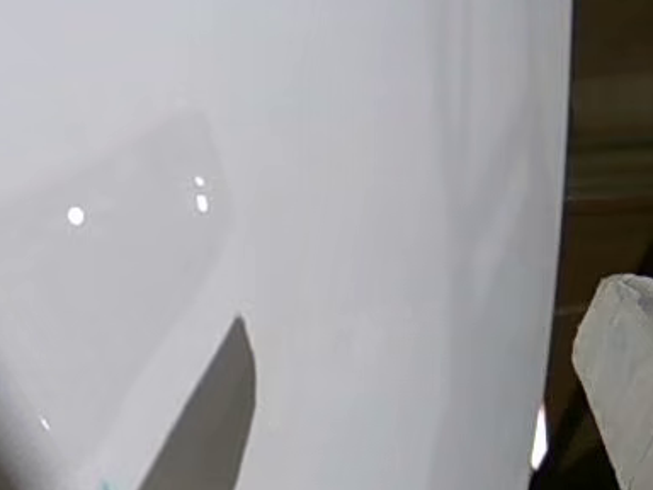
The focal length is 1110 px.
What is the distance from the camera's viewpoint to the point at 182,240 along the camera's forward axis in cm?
16.4

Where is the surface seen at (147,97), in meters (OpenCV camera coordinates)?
(-0.025, -0.020, 0.153)

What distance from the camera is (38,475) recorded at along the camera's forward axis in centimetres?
13.3

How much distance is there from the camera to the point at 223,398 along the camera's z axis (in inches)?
6.96

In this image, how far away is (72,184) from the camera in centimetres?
13.6

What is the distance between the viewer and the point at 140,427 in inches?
5.99

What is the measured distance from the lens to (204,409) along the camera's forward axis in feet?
0.559

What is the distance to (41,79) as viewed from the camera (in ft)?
0.423

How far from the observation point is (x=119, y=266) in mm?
147

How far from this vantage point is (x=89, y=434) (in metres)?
0.139

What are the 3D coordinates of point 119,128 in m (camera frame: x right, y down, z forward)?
(-0.027, -0.015, 0.147)

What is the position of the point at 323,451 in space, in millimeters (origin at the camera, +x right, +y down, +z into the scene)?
(-1, 40, 218)
